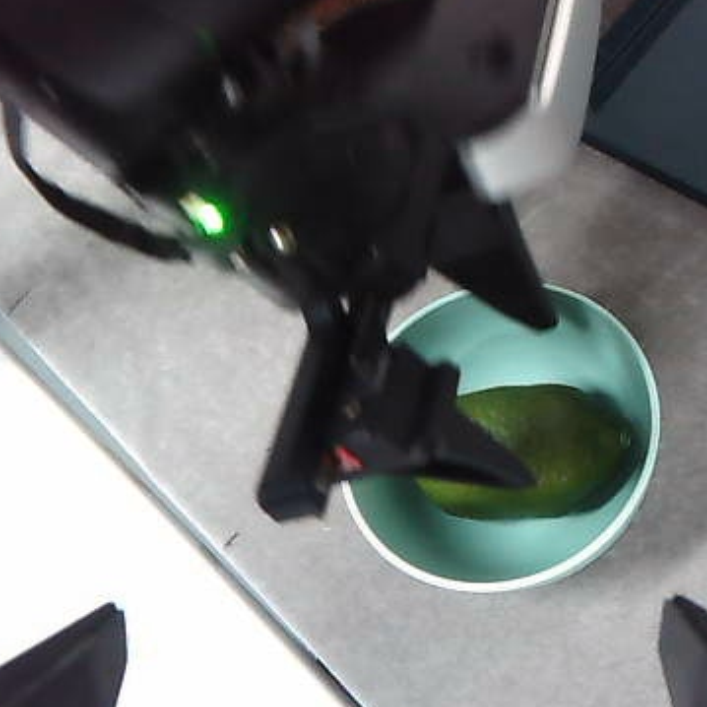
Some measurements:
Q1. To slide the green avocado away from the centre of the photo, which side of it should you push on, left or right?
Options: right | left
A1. left

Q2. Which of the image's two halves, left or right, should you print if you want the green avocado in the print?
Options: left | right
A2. right

